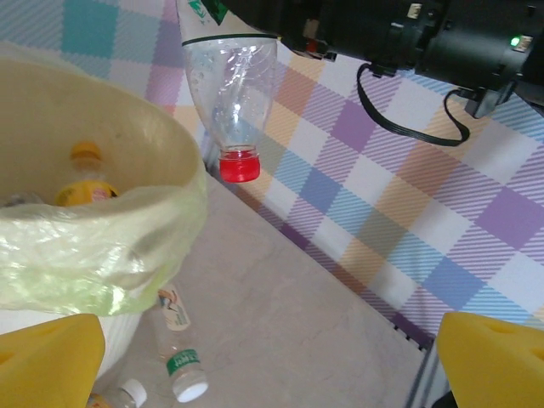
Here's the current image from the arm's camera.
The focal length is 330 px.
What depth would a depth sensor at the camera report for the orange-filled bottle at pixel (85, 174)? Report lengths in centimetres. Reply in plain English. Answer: The estimated depth of the orange-filled bottle at pixel (85, 174) from the camera is 35.2 cm.
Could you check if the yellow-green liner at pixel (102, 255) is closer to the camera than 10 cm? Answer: no
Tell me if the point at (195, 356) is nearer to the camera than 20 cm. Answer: no
